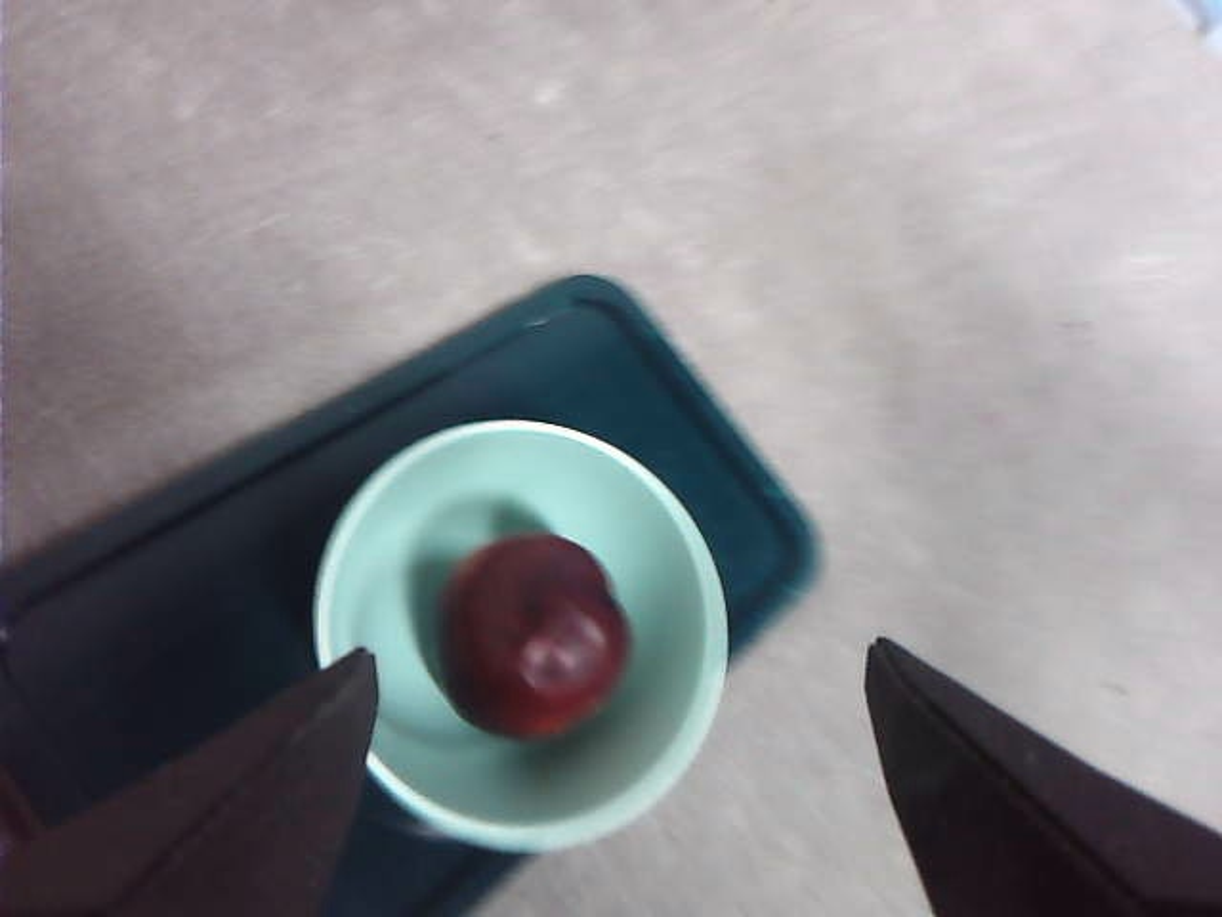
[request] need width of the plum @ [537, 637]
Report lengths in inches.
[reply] I'd say 2.2 in.
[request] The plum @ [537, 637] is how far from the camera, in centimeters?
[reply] Roughly 25.5 cm from the viewpoint.
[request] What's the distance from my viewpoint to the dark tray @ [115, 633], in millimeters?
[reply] The camera is 265 mm from the dark tray @ [115, 633].
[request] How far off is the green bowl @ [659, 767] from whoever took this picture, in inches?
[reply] 10.2 in or so.
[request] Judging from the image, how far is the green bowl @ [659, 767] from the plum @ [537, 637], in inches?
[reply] Roughly 2.1 in.
